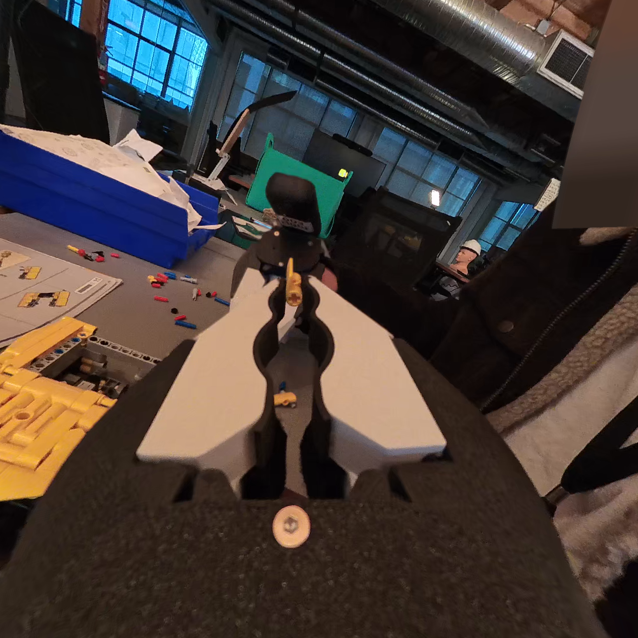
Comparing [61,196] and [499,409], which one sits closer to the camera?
[499,409]

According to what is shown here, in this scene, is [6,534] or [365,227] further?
[365,227]

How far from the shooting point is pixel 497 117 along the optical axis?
4893mm

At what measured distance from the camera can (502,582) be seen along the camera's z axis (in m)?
0.05

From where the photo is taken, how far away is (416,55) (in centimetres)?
443.8

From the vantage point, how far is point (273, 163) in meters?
1.31

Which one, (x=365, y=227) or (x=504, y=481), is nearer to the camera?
(x=504, y=481)

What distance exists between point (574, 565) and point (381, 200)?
139.1 cm

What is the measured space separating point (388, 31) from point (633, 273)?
567.1cm

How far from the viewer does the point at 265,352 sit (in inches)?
3.87

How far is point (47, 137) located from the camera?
43.4 cm

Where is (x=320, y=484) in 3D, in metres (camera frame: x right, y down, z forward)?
(-0.001, 0.130, 0.253)

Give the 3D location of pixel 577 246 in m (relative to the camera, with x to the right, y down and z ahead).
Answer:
(0.247, -0.072, 0.319)

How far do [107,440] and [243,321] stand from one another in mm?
49

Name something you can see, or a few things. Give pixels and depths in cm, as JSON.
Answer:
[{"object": "blue bin", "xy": [87, 194], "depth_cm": 41.1}, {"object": "small yellow pin", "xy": [294, 286], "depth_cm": 13.7}, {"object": "grey table", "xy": [128, 311], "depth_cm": 34.2}]

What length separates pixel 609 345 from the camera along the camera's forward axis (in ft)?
0.88

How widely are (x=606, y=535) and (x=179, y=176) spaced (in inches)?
50.09

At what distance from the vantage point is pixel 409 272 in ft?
4.05
